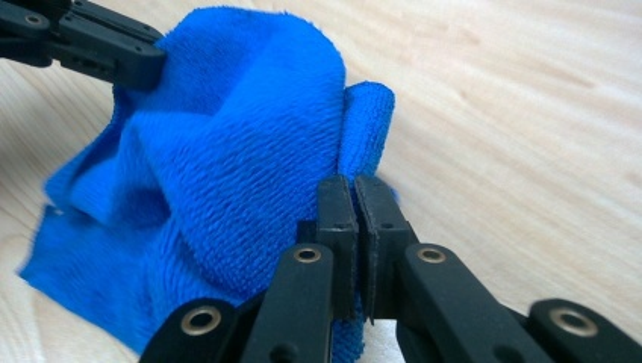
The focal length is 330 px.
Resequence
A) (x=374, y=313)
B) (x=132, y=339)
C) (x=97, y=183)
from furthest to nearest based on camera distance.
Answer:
(x=97, y=183) > (x=132, y=339) > (x=374, y=313)

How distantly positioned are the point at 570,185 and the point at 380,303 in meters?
0.139

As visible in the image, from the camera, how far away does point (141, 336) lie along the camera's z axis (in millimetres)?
111

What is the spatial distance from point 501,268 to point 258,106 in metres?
0.121

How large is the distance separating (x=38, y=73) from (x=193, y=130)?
228 millimetres

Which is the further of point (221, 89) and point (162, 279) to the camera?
point (221, 89)

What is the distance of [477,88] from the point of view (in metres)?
0.200

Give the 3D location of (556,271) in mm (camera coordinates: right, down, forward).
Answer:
(100, 38, 138)

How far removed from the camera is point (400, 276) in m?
0.070

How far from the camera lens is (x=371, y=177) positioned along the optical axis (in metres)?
0.102

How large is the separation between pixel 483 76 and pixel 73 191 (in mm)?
238

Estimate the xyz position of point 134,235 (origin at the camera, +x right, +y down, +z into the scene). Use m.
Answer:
(-0.083, 0.024, 0.145)

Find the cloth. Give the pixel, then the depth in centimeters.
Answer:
(229, 168), 11.0 centimeters

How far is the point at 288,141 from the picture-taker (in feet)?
0.325

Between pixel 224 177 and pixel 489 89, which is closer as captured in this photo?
pixel 224 177

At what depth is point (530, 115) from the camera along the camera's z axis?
185mm

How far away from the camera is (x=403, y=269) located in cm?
6.8

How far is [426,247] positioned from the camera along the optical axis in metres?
0.072
